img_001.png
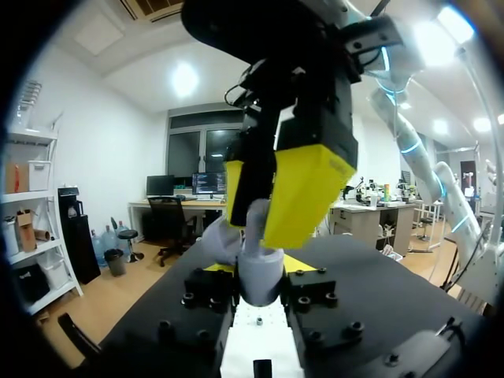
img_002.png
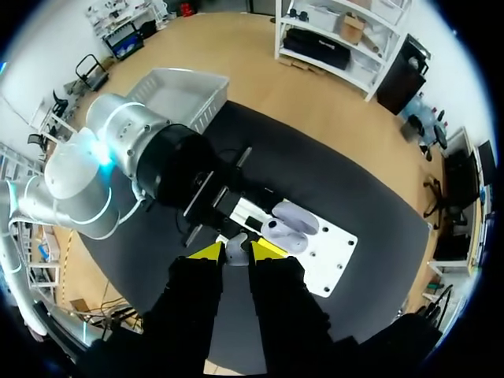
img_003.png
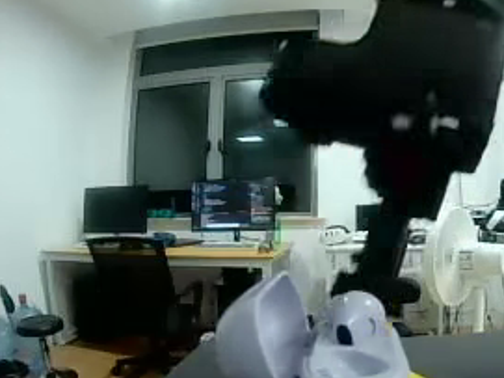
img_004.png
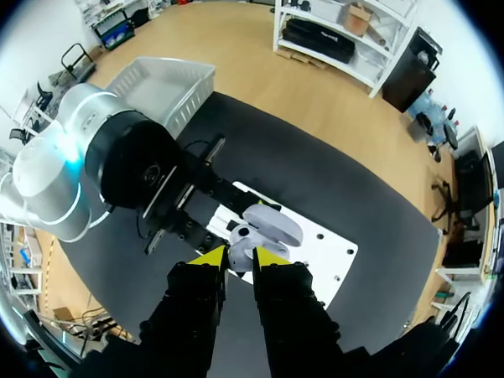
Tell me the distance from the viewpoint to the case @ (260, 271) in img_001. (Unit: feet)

0.2 ft

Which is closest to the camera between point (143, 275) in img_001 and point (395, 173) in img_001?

point (143, 275) in img_001

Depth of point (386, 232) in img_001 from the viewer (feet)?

4.4 ft

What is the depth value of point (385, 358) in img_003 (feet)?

0.3 ft

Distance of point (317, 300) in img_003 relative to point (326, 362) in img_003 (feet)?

9.0 ft

